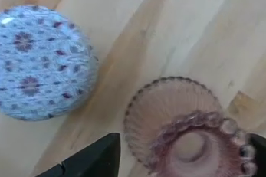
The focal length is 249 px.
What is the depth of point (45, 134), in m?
0.171
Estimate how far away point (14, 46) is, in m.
0.127
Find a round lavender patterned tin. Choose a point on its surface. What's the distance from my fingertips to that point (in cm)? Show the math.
Where the fingertips would meet: at (183, 143), depth: about 11.0 cm
Round lavender patterned tin: at (33, 61), depth: about 12.7 cm
Ahead = object depth - fingertip depth = 12.7 - 11.0 = 1.7 cm
Right of the fingertips: about -7.6 cm
Down from the fingertips: about -3.9 cm
Distance = sqrt(ahead^2 + right^2 + down^2) = sqrt(1.7^2 + (-7.6)^2 + (-3.9)^2) = 8.7 cm
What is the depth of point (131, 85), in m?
0.172
